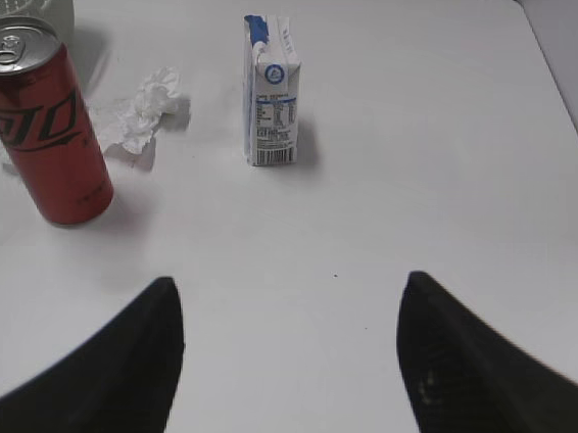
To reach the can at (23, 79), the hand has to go left.
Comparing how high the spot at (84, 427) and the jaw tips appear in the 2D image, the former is lower.
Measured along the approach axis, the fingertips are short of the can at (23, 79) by 18.4 centimeters.
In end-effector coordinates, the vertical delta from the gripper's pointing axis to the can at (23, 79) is 2.5 centimeters up.
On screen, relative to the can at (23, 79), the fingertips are lower.
